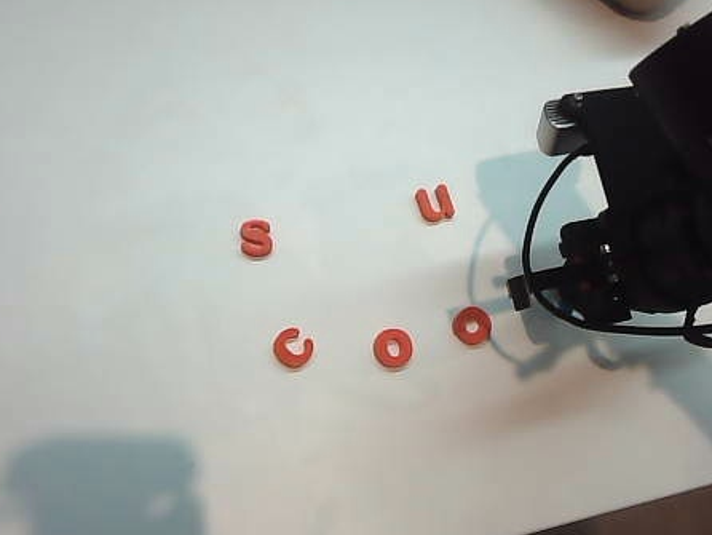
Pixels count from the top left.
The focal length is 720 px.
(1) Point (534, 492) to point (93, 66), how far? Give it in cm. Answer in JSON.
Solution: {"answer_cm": 39.1}
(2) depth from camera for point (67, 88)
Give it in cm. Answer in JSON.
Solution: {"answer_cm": 47.9}
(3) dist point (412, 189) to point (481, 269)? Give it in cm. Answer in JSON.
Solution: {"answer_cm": 7.2}
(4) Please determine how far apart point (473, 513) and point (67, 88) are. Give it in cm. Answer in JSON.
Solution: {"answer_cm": 36.7}
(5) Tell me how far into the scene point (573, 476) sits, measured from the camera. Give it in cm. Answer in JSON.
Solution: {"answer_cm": 44.5}
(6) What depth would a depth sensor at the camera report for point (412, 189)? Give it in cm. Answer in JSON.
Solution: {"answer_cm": 49.6}
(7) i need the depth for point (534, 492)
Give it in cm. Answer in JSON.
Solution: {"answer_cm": 43.7}
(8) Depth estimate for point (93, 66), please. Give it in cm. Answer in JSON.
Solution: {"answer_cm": 48.8}
